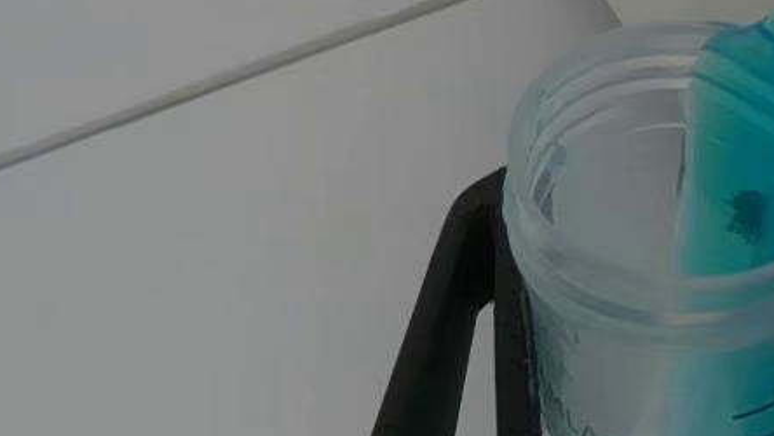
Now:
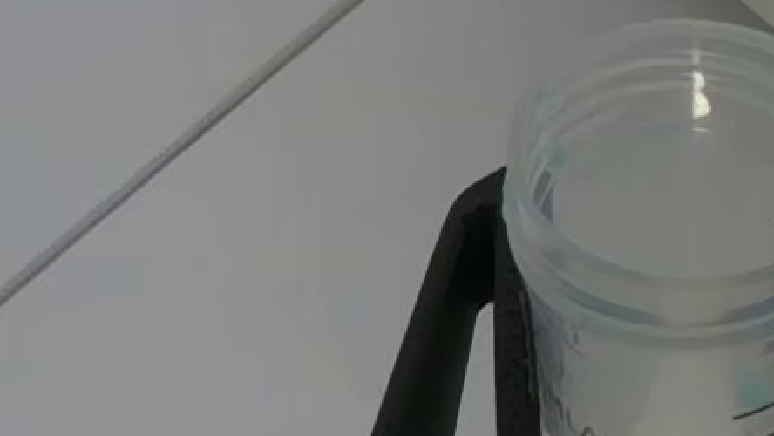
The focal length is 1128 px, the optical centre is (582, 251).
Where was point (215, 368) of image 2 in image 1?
[70, 358]
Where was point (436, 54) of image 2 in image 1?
[404, 118]
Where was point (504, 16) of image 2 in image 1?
[482, 102]
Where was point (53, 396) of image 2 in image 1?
out of view
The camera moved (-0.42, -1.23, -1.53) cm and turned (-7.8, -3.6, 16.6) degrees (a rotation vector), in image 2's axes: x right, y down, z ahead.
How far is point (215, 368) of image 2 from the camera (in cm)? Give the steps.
Same point in image 1: (70, 358)
Lens distortion: small
Without the rotation = (70, 358) rotated by (7.8, 3.6, -16.6) degrees = (186, 332)
Parallax in y = 332 - 368 = -36 px
Pixels from centre = 332 - 251 = 81 px
Depth = (focal length * move down - pixels from centre * move ahead) / parallax = (1128 * (-1.23) - 81 * (-1.53)) / (-36) = (-1387.44 - (-123.93)) / (-36) = -1263.51 / (-36) = 35.1 cm
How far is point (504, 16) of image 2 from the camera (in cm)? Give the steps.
Same point in image 1: (482, 102)
Lens distortion: small
Without the rotation = (482, 102) rotated by (7.8, 3.6, -16.6) degrees = (489, -29)
Parallax in y = -29 - 16 = -45 px
Pixels from centre = -29 - 251 = -280 px
Depth = (focal length * move down - pixels from centre * move ahead) / parallax = (1128 * (-1.23) - (-280) * (-1.53)) / (-45) = (-1387.44 - 428.4) / (-45) = -1815.84 / (-45) = 40.4 cm
